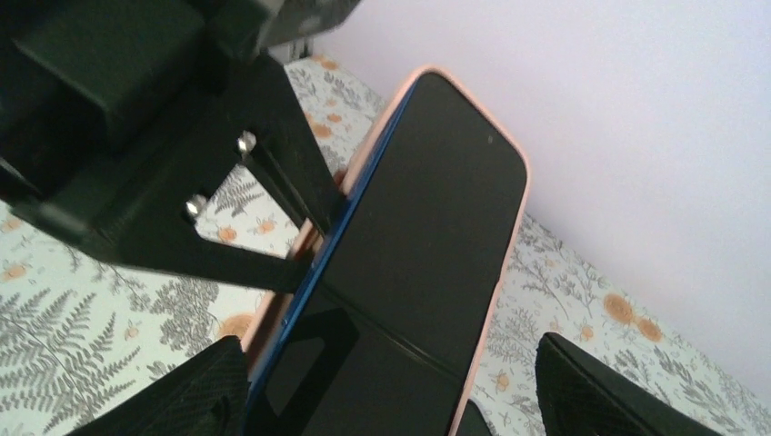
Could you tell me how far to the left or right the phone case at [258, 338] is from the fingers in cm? Left by 3.8 centimeters
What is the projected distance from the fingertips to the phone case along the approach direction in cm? 1.1 centimeters
